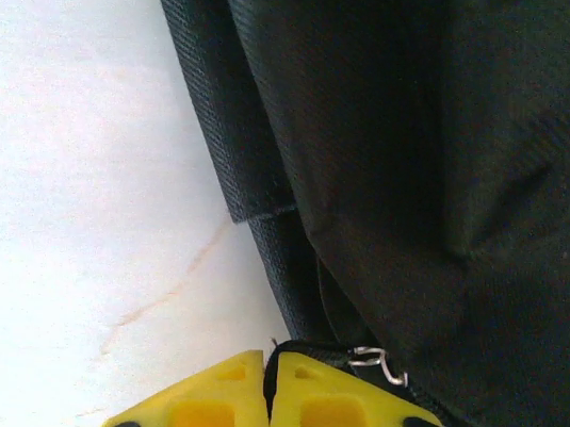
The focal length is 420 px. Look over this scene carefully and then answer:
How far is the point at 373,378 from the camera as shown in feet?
0.38

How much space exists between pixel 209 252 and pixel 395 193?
2.35 inches

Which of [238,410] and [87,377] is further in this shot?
[87,377]

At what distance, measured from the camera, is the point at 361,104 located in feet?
0.35

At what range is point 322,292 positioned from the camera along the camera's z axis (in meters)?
0.12

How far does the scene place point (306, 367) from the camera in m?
0.08

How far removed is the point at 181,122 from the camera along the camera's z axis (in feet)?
0.41

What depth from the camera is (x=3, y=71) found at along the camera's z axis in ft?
0.36

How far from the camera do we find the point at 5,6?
10.8 centimetres

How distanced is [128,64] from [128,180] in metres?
0.03

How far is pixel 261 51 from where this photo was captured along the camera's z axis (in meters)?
0.10

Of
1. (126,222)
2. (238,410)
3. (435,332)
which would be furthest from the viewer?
(126,222)

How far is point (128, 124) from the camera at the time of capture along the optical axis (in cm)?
12.0

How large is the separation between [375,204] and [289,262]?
0.03 metres

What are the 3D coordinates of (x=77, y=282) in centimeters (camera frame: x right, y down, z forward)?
(-6.2, 2.1, 12.2)

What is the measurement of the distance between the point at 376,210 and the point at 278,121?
3.3cm

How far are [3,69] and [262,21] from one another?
72 mm

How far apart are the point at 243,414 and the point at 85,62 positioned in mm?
102

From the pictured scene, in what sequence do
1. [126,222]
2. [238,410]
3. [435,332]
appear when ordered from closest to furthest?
[238,410]
[435,332]
[126,222]

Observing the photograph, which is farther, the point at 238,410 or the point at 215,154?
the point at 215,154

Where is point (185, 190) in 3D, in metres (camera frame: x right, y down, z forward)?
(-0.030, -0.007, 0.127)

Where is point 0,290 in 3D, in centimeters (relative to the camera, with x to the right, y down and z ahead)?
(-8.3, 2.2, 11.6)

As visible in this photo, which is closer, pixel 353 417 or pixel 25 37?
pixel 353 417
